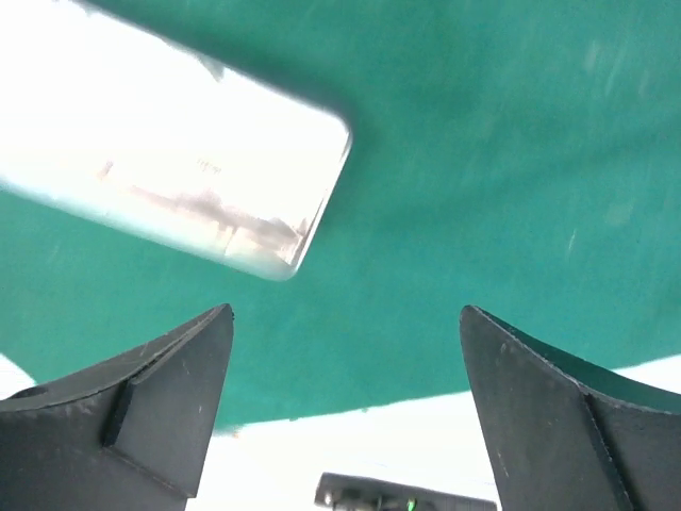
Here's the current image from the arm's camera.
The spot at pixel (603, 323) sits 27.0 cm from the camera.
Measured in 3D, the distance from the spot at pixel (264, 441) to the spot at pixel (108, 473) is 37.5 cm.
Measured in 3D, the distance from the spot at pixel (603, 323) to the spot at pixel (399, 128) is 18.9 cm.
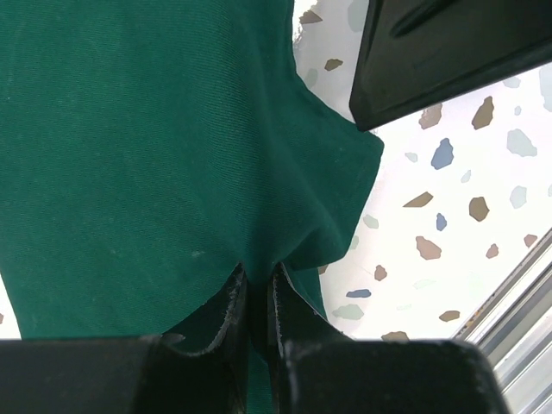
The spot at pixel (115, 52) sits 16.5 cm from the camera.
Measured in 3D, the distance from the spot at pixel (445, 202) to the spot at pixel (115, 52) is 20.4 cm.
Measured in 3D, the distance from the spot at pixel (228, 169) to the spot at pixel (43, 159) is 12.4 cm.
